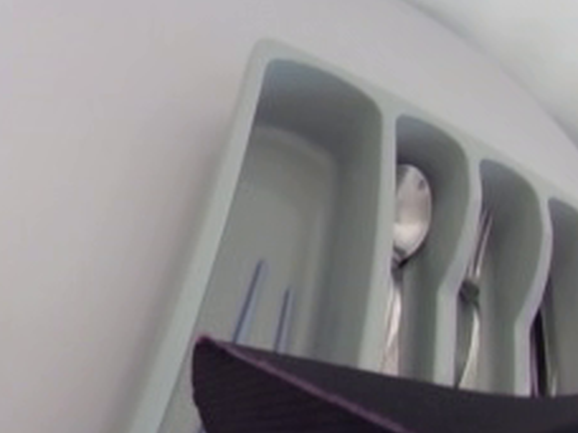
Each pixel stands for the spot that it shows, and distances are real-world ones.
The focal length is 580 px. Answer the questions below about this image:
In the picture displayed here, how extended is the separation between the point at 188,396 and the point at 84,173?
0.431ft

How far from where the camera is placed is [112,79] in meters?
0.341

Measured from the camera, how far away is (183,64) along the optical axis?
37.5 cm

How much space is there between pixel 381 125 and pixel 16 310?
0.724 feet

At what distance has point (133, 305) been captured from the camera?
0.863 feet

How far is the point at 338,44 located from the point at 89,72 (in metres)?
0.220

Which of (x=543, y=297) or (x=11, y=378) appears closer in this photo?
(x=11, y=378)

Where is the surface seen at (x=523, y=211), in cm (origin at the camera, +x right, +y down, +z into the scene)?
(16.2, -0.2, 36.9)

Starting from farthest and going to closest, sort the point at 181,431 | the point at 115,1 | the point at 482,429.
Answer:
the point at 115,1
the point at 181,431
the point at 482,429

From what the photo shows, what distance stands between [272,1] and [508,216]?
0.259 meters

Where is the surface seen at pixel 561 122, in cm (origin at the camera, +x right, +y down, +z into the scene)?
(38.6, -11.7, 72.4)

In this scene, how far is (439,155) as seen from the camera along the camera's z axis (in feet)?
1.176

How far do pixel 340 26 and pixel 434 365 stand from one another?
310 millimetres

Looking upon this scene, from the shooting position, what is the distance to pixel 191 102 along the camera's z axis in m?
0.357

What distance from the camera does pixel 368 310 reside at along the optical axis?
0.256 m

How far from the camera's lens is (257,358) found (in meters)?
0.091

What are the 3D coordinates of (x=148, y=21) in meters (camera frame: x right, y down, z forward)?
(-0.095, -0.141, 0.389)

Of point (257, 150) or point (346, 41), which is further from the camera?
point (346, 41)

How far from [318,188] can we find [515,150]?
0.807ft

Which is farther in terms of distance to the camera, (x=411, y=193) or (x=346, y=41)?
(x=346, y=41)

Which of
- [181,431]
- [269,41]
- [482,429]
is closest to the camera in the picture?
[482,429]

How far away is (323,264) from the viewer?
0.321m

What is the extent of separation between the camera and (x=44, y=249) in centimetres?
25.8
